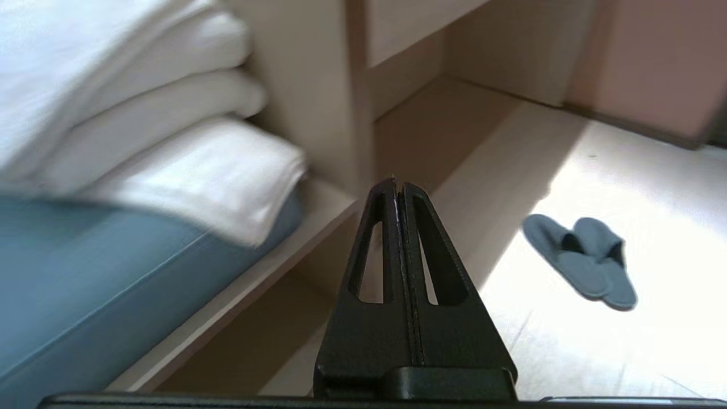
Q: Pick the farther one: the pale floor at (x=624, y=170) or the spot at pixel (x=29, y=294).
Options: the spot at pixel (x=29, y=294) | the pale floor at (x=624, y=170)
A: the pale floor at (x=624, y=170)
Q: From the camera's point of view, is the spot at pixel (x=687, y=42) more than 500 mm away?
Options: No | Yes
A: Yes
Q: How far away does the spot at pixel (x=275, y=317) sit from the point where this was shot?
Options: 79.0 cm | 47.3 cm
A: 79.0 cm
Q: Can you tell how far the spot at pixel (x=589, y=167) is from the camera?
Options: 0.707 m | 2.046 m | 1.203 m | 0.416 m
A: 1.203 m
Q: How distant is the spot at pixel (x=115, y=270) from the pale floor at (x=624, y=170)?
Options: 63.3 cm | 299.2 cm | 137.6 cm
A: 137.6 cm
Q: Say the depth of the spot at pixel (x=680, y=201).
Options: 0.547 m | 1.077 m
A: 1.077 m
